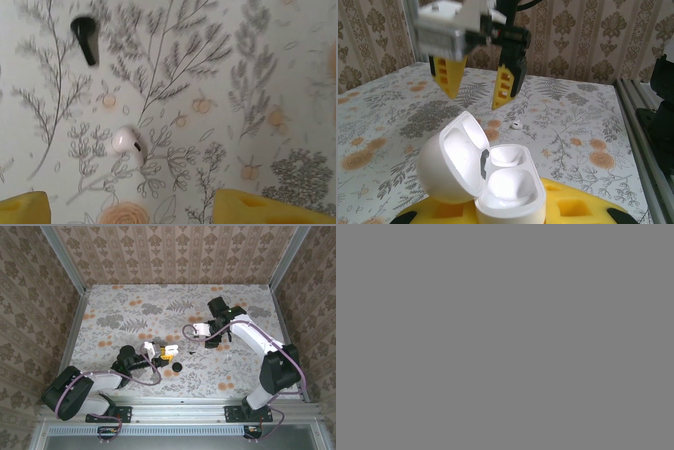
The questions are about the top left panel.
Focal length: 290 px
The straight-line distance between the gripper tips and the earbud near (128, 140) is 0.113 m.
